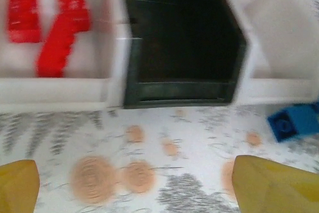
Input: Is it a move to the right to line the TCP up with the blue square brick at pixel (290, 123)? (Y/N)
Output: Y
Input: How far ahead of the fingertips is the blue square brick at pixel (290, 123), measured along the gripper's pointing direction?
Output: Roughly 15.5 centimeters ahead of the tips.
